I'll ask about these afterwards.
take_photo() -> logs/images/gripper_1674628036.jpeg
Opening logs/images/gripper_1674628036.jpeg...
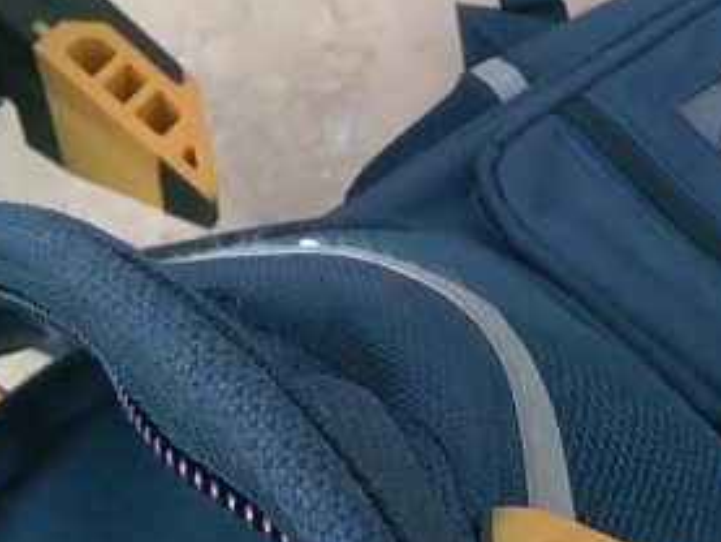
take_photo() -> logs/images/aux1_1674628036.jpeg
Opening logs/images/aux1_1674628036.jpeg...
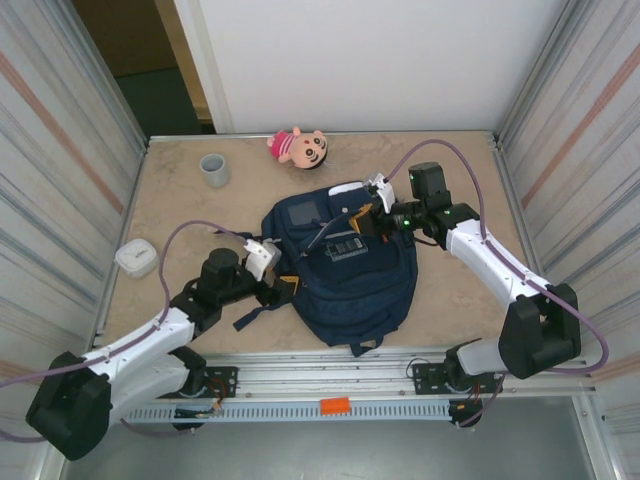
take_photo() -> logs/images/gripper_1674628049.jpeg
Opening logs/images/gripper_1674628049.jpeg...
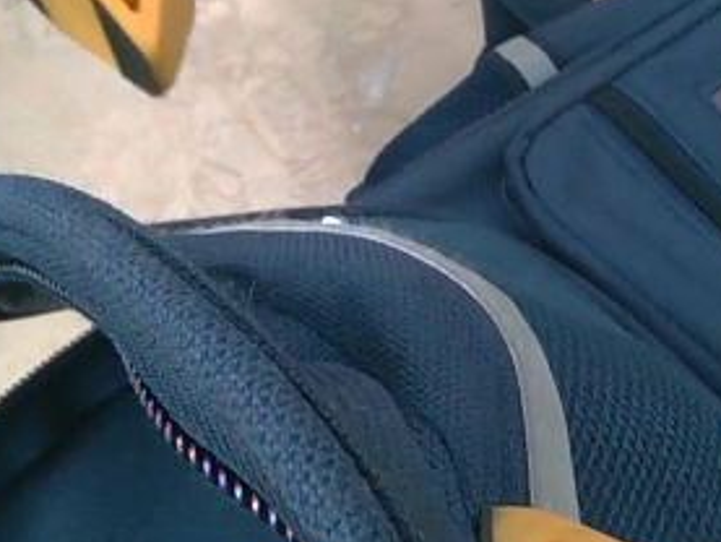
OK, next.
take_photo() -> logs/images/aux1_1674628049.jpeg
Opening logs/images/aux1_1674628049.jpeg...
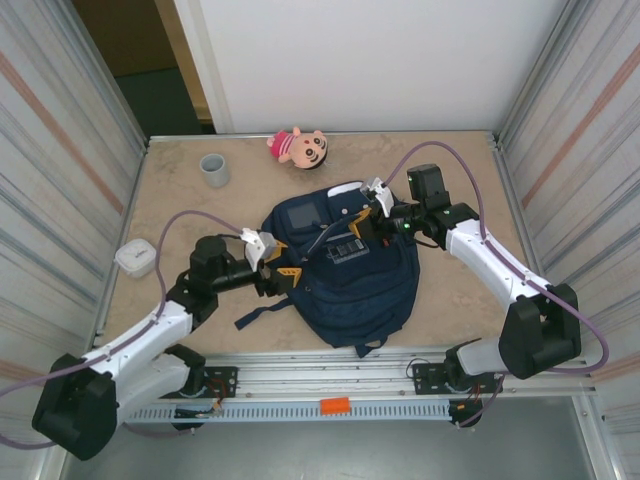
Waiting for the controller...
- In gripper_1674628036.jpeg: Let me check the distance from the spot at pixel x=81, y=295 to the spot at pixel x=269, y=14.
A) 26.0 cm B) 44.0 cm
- B
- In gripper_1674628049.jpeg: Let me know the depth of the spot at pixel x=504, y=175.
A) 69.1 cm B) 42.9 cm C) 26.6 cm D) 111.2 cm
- C
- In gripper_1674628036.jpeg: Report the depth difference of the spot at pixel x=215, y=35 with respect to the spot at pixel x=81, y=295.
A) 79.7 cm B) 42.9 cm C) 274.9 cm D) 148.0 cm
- B
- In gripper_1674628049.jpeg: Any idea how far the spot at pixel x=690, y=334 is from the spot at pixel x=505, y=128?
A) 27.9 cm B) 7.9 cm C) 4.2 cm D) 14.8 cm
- B
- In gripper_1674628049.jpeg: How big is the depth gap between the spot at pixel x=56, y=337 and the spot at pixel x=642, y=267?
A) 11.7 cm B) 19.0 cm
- B
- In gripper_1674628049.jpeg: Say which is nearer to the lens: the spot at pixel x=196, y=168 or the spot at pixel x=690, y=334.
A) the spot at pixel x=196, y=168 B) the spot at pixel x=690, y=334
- B
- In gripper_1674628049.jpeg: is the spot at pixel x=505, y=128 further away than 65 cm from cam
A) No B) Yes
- A
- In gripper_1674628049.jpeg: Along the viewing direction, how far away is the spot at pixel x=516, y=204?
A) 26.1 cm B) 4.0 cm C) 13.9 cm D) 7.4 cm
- A
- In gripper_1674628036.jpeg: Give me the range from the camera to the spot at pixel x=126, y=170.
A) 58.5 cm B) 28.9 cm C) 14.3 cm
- B
